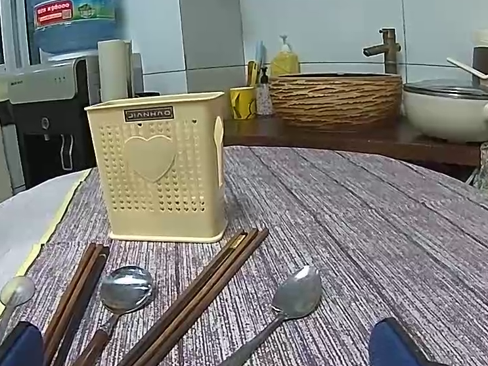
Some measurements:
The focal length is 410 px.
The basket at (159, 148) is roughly 13.4 centimetres across.
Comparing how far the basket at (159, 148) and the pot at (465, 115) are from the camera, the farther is the pot.
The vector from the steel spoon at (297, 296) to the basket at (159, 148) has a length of 20.3 centimetres.
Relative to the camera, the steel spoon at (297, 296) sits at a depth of 29.7 centimetres.
